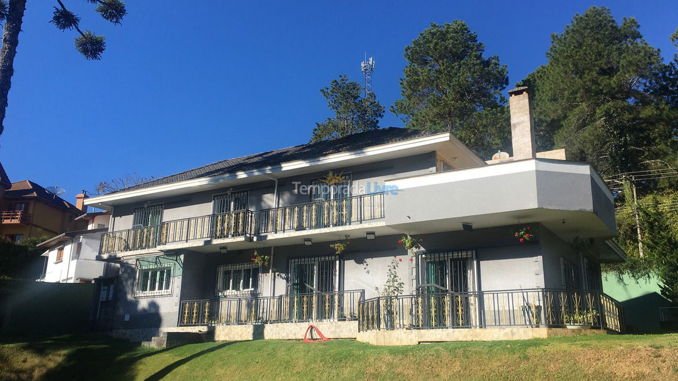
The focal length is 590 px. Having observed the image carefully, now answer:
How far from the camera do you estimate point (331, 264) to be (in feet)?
65.3

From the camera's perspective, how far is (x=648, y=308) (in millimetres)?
25715

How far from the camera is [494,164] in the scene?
1561 cm

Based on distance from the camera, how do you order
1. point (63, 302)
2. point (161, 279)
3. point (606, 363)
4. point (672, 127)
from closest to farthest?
point (606, 363) < point (161, 279) < point (63, 302) < point (672, 127)

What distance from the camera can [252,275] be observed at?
21.6 meters

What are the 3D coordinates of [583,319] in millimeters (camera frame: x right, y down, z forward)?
(6409, 3383, 15282)

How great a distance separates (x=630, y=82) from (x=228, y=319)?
96.6 feet

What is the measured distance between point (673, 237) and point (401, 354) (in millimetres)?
16992

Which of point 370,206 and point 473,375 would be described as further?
point 370,206

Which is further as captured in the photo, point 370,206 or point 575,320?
point 370,206

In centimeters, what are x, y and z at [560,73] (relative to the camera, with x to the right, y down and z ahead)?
(1459, -773, 3830)

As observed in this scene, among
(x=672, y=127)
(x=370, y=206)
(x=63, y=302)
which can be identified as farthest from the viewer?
(x=672, y=127)

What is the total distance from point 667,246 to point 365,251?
13.8m

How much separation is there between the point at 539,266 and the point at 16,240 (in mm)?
49017

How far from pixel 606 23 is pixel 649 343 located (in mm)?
35232

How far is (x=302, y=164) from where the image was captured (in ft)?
66.4

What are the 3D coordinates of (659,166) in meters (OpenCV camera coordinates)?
(19.06, -1.42, 34.48)

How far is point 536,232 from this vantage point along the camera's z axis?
629 inches

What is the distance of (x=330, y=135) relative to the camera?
47653 millimetres

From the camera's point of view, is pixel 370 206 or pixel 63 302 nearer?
pixel 370 206

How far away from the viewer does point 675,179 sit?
33.1 metres

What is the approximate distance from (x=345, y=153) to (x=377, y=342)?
21.7 feet

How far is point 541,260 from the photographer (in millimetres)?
15790
